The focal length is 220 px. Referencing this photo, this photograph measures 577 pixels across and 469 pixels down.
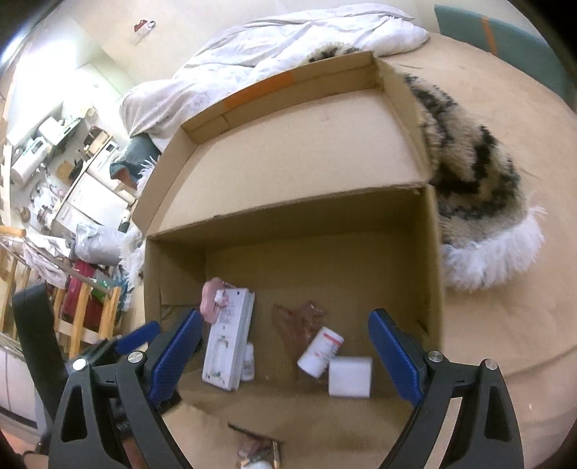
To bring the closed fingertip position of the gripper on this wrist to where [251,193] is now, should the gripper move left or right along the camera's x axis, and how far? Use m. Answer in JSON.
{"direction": "left", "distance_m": 0.029}

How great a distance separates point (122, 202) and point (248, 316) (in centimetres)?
288.1

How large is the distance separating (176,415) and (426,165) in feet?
1.442

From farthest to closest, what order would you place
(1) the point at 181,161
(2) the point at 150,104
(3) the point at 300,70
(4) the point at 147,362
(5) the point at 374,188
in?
(2) the point at 150,104, (1) the point at 181,161, (3) the point at 300,70, (5) the point at 374,188, (4) the point at 147,362

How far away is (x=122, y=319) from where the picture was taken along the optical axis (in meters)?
1.265

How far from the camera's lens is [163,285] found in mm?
239

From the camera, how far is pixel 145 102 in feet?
1.324

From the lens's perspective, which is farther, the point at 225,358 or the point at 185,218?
the point at 225,358

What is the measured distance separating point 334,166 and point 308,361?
17.4 cm

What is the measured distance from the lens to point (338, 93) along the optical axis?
20.6 cm

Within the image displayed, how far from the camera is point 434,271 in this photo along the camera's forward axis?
0.369ft

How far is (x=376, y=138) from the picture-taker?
0.143 meters

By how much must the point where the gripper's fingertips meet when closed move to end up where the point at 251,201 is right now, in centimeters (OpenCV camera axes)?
(-2.8, -7.3, 3.3)

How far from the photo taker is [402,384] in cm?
6.6

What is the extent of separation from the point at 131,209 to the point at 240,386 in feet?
9.299

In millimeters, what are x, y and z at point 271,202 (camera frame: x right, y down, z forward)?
(-11, -34, 152)

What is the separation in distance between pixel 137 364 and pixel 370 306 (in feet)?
0.663

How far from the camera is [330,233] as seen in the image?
0.233 m

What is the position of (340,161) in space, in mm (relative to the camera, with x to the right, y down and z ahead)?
(38, -63, 145)

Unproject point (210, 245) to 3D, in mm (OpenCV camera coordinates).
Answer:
(-99, -7, 276)

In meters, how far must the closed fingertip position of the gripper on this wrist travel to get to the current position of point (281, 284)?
0.123

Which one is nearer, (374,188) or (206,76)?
(374,188)

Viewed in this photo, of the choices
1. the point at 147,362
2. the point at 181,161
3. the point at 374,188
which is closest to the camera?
the point at 147,362

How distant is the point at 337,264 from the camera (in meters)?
0.228

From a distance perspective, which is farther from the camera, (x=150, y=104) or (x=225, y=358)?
(x=150, y=104)

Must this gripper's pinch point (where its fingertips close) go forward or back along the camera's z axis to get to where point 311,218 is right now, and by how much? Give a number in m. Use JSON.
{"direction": "forward", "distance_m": 0.048}

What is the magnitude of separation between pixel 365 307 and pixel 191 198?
0.210 metres
